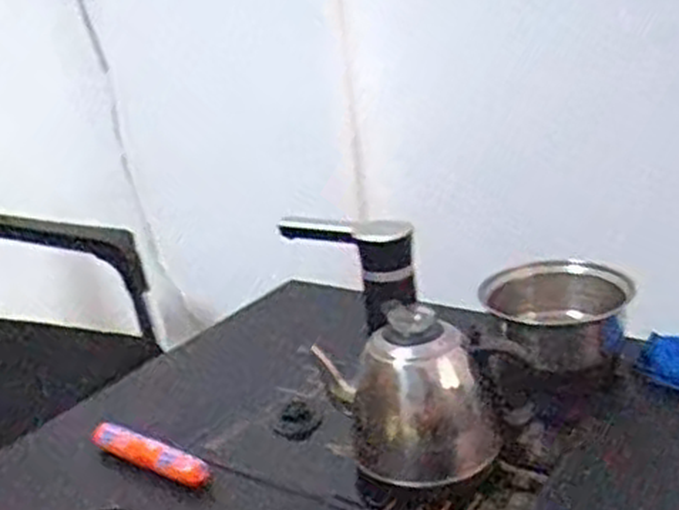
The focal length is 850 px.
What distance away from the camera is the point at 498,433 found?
2.655 ft

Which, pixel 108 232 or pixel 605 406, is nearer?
pixel 605 406

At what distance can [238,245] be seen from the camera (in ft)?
5.319

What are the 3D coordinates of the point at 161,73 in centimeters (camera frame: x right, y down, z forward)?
(-32.6, -33.0, 160.3)

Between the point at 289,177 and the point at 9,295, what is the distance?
0.588m

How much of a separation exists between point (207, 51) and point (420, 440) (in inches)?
38.23

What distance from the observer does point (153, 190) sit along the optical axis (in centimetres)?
165.9

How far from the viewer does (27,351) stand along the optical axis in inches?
55.79

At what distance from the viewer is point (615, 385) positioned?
831 millimetres

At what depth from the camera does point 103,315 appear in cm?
168.0

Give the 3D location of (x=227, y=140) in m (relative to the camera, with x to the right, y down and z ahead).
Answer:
(-0.205, -0.206, 1.583)

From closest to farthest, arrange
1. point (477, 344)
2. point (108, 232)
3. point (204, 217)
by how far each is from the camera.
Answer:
point (477, 344) → point (108, 232) → point (204, 217)

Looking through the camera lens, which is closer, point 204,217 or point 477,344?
point 477,344

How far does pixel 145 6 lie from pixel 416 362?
42.96 inches

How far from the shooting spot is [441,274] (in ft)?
4.605

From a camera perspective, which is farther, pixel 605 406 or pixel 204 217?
pixel 204 217

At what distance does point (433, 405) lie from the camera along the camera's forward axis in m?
0.783

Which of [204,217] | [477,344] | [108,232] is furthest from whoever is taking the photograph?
[204,217]

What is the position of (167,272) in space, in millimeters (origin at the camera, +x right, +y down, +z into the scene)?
(-329, 37, 1640)

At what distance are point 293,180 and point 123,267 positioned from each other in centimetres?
35.1

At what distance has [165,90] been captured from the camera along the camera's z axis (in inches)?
63.35

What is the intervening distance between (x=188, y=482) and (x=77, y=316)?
3.074 ft

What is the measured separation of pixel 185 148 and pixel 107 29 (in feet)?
0.852
